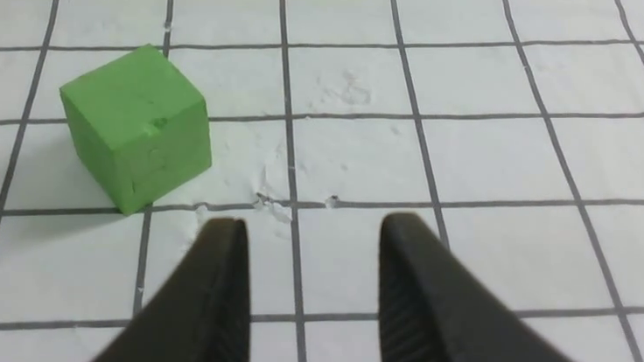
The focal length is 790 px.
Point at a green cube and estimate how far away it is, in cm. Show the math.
Position in the image: (136, 114)
Opposite edges: (104, 64), (176, 187)
Span in pixels = sqrt((176 - 104)^2 + (187 - 64)^2) = 143 px
Actual span ≈ 4.7 cm
Distance = focal length * actual span / span in pixels = 790 * 4.7 / 143 = 26.0 cm
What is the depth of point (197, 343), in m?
0.081
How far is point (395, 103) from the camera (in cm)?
30.1
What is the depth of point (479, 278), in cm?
24.6
